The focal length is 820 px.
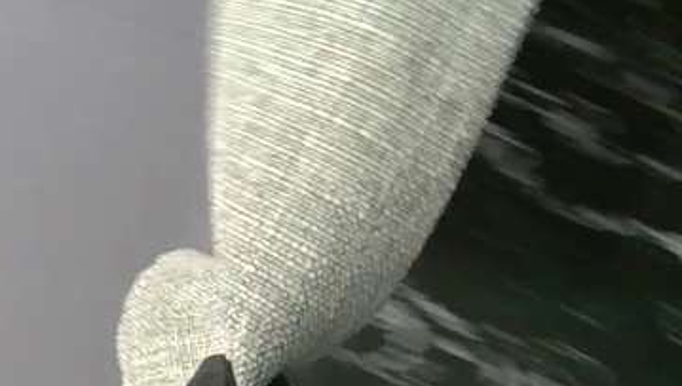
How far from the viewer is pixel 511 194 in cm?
53.2

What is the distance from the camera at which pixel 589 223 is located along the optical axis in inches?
19.47

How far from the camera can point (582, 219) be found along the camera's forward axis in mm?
497

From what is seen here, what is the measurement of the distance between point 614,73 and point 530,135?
0.060 metres

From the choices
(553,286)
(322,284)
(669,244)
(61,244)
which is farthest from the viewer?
(61,244)

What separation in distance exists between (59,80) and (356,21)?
47.8cm

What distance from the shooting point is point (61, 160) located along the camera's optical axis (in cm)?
61.3

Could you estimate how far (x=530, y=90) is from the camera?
53.6 cm

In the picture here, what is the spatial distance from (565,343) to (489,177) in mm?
117

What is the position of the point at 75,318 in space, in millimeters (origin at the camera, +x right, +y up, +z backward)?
(-226, -106, -673)

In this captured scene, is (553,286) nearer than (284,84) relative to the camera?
No

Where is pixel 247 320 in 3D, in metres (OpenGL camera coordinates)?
(-0.016, -0.022, -0.143)

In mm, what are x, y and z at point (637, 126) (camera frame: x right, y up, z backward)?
(165, 36, -484)

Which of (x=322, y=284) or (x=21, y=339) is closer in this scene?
(x=322, y=284)

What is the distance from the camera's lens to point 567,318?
494 mm

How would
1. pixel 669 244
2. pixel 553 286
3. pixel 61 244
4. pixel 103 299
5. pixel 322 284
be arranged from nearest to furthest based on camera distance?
pixel 322 284
pixel 669 244
pixel 553 286
pixel 61 244
pixel 103 299

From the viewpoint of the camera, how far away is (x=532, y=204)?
1.709ft

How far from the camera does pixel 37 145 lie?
0.594 meters

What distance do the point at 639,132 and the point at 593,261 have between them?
0.076 meters

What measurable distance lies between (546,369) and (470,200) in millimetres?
121

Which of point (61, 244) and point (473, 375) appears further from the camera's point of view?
point (61, 244)

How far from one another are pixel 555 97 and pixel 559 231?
3.21 inches

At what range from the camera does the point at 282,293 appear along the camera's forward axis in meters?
0.146
